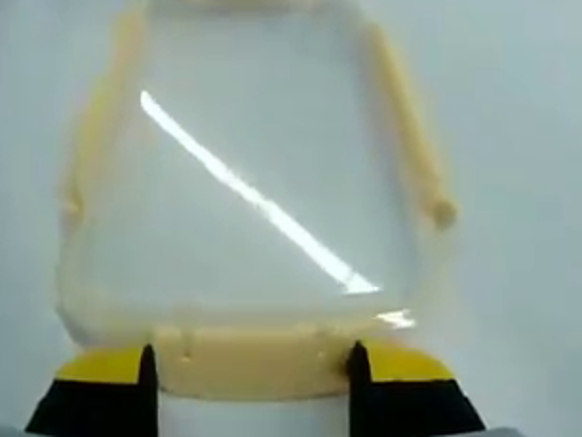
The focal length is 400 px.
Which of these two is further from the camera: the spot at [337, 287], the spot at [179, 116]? spot at [179, 116]
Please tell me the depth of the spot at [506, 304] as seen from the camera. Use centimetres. 14.3
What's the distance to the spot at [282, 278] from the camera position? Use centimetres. 14.2
